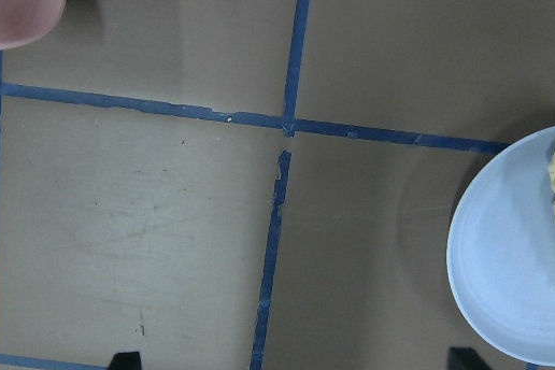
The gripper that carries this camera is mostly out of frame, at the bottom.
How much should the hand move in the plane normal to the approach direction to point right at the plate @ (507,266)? 203mm right and 40mm down
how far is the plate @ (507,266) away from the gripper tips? ~328mm
